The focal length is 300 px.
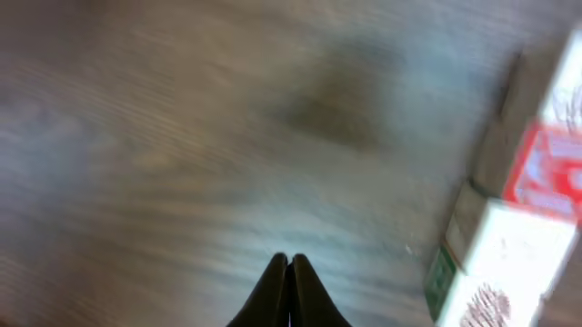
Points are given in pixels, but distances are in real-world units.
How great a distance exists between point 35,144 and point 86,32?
85mm

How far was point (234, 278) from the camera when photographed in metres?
0.179

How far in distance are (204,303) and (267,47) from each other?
0.160 metres

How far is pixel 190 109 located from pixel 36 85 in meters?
0.107

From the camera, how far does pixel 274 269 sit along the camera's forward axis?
8.0cm

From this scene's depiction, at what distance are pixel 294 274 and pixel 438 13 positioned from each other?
12.5cm

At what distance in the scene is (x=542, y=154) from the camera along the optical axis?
0.104 metres

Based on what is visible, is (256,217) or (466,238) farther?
(256,217)

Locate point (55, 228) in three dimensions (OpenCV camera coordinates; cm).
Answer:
(-16.2, 4.6, 20.3)

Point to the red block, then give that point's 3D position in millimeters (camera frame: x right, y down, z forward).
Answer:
(546, 172), at (92, 3, 104)

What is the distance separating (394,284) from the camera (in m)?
0.157

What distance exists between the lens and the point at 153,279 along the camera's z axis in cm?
19.3

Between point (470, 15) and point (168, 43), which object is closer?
point (470, 15)

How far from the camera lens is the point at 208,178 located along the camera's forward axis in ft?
0.555

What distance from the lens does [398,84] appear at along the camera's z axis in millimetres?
137

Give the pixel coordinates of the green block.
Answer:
[441, 283]

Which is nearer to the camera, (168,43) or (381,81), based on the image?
(381,81)

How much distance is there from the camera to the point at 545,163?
104mm

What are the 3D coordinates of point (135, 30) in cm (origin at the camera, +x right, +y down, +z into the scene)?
(-8.5, -7.3, 16.1)
